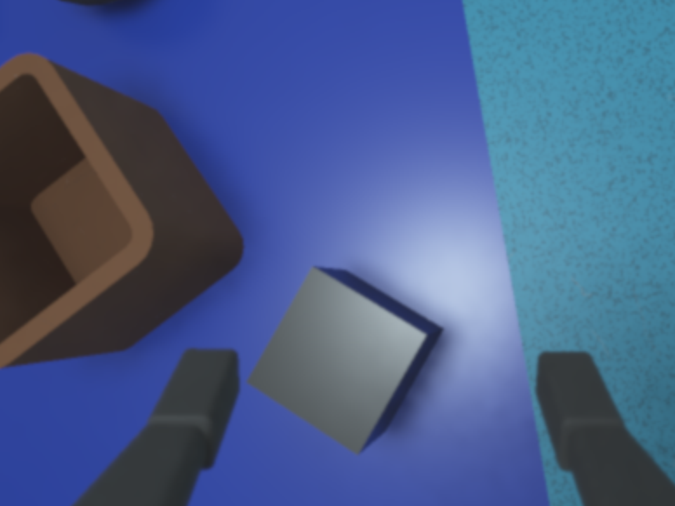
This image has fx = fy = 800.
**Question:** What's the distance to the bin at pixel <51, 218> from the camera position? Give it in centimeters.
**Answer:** The distance between the lens and the bin at pixel <51, 218> is 38.8 cm.

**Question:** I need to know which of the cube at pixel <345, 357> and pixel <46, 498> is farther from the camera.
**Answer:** Of the cube at pixel <345, 357> and pixel <46, 498>, the camera is farther from pixel <46, 498>.

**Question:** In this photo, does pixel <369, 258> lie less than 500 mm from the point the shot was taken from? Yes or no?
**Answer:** Yes.

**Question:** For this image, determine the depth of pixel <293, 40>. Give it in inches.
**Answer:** Pixel <293, 40> sits 14.4 in from the camera.

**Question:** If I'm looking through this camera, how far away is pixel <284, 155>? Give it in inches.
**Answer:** Pixel <284, 155> appears at a camera distance of 14.3 in.

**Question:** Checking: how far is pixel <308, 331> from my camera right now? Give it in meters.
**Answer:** Pixel <308, 331> is at a depth of 0.303 m.

